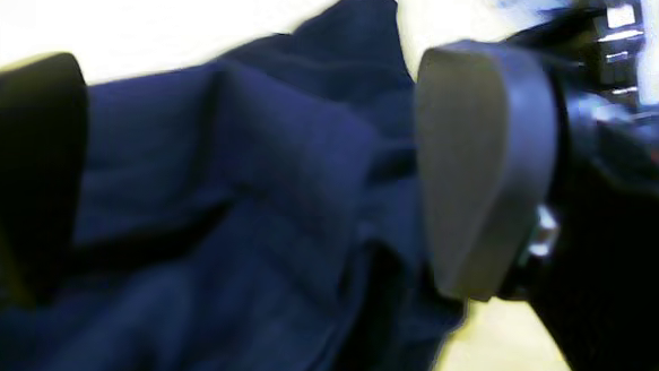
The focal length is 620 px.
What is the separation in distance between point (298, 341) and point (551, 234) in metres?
0.19

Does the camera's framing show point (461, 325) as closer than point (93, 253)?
No

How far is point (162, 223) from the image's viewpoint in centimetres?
24.5

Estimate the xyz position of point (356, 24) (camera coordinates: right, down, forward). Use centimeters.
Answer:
(1.8, -11.2, 42.3)

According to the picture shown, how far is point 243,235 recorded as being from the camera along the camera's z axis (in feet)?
0.88

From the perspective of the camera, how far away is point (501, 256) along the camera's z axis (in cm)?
9.0

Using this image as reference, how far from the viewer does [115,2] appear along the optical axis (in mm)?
289

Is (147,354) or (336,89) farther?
(336,89)

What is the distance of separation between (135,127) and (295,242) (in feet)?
0.29

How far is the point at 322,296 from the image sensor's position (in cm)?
27.5

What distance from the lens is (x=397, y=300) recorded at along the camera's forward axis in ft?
1.03

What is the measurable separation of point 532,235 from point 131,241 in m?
0.18

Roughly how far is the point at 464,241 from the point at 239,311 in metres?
0.17

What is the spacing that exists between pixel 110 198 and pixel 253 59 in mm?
138

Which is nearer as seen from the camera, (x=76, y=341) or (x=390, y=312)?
(x=76, y=341)

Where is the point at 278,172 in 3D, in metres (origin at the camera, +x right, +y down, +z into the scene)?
(-0.024, -0.006, 0.282)

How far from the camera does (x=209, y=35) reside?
1.078ft

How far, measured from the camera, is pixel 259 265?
0.27 m

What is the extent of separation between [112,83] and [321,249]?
4.66 inches

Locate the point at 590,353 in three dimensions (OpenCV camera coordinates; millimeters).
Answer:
(31, 20, 81)

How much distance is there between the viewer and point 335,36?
15.80 inches
